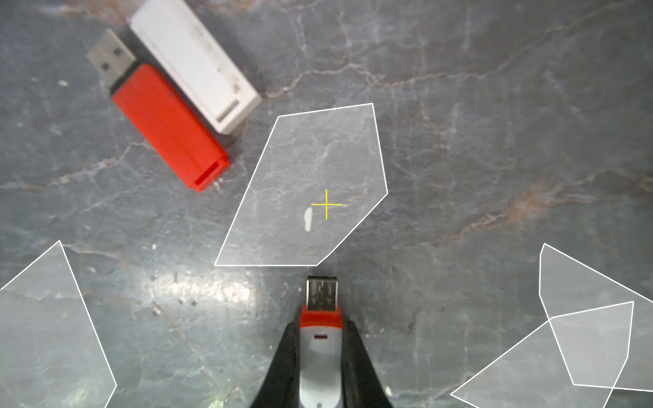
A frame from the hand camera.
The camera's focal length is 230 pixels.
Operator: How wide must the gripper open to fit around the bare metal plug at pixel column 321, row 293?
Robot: 1.2 cm.
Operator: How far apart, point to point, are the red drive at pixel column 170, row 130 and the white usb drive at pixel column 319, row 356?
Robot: 9.1 cm.
